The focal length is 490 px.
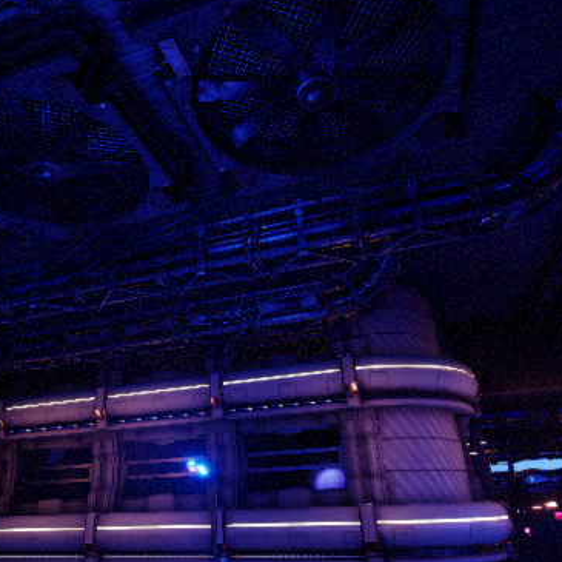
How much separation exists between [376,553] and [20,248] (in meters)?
14.5

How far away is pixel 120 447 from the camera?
19.1 meters

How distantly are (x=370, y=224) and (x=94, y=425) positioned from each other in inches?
552

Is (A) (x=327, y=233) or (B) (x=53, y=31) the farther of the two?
(A) (x=327, y=233)

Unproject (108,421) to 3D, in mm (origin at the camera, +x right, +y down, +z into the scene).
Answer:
(-6888, 5559, 18769)

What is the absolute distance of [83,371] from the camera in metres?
21.1

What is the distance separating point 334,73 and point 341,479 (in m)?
13.1

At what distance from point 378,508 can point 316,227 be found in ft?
30.2

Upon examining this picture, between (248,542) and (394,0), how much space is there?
15.2 m

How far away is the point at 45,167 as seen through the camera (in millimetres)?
10143

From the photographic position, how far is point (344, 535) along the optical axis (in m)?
15.1

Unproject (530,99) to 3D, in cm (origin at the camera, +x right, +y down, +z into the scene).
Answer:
(538, -398, 1160)

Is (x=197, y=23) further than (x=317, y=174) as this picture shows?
No

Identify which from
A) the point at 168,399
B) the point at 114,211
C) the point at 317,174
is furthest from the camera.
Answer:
the point at 168,399

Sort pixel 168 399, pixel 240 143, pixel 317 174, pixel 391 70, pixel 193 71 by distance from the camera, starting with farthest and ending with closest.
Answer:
1. pixel 168 399
2. pixel 317 174
3. pixel 240 143
4. pixel 391 70
5. pixel 193 71

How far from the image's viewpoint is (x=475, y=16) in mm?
8393

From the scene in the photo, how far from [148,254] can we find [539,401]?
21.8 m

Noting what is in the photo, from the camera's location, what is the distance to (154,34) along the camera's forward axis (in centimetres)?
759

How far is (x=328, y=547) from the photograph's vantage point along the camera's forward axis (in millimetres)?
15291

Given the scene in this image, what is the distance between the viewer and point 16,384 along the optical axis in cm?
2127

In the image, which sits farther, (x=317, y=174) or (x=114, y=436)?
(x=114, y=436)

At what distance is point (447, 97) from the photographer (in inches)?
377

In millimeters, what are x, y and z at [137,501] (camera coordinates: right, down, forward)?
(-5470, 8325, 18007)
